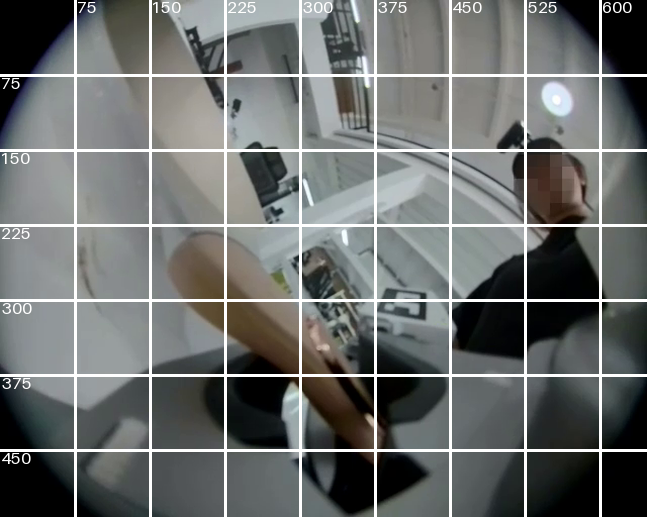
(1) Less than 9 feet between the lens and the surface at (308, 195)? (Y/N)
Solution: N.
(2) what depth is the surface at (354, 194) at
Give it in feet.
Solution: 4.0
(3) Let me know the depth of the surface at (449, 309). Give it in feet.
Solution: 2.8
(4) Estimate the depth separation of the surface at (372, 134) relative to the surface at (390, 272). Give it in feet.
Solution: 1.8
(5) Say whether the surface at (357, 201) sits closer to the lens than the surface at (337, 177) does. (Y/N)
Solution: Y.
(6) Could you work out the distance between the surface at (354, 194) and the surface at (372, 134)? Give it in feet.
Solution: 5.9
